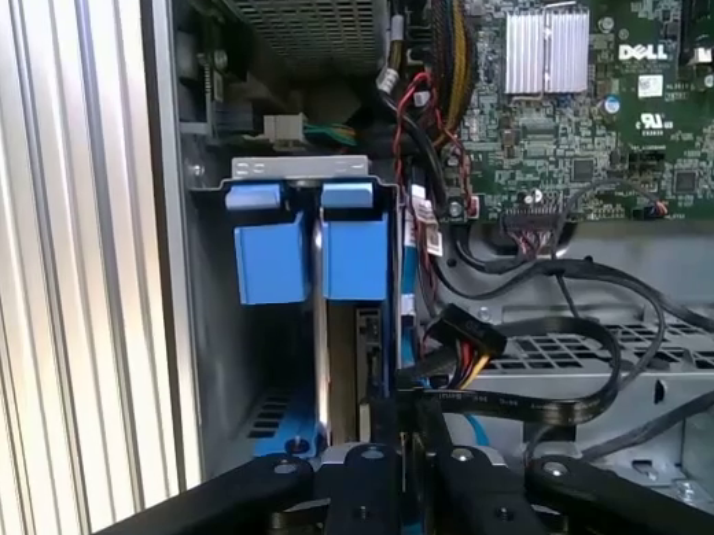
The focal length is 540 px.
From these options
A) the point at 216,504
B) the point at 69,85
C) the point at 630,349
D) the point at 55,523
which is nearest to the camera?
the point at 216,504

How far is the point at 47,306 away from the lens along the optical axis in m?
0.359

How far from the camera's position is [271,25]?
0.660ft

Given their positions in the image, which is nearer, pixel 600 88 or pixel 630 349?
pixel 630 349

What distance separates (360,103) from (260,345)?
0.145 metres

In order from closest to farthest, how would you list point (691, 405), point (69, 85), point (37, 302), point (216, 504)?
point (216, 504)
point (691, 405)
point (69, 85)
point (37, 302)

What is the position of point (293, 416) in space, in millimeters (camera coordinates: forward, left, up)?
(255, 30, -70)

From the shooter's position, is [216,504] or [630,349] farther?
[630,349]

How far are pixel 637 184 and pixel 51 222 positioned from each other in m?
0.359

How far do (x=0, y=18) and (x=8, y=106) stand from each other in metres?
0.052

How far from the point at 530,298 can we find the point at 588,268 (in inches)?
1.49

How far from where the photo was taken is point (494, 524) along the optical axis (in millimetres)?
86

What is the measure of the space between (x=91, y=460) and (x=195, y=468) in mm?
239

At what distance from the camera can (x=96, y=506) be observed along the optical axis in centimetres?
38.1

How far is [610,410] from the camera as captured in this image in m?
0.243

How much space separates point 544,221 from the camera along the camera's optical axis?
305 millimetres

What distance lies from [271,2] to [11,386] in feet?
1.080

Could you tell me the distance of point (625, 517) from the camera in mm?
90

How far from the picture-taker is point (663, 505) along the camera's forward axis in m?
0.092

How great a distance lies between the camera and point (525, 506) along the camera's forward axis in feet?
0.301

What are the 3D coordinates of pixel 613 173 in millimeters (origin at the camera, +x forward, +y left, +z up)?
(303, -145, 53)

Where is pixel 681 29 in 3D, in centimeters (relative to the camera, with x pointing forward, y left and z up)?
(28.9, -17.7, 13.0)

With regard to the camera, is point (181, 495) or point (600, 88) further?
point (600, 88)
